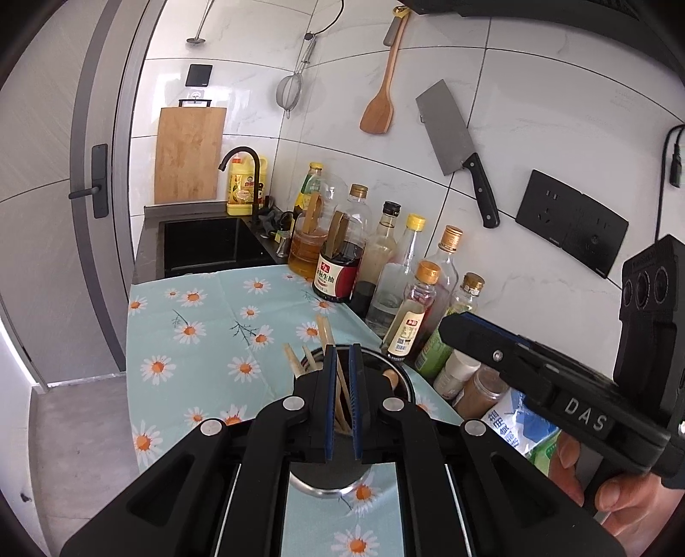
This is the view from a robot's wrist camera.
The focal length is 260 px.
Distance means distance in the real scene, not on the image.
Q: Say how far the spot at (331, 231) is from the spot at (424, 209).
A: 190 mm
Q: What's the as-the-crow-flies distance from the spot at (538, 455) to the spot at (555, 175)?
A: 438 mm
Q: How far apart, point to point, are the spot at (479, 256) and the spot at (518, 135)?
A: 218 mm
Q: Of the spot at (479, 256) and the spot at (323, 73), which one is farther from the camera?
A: the spot at (323, 73)
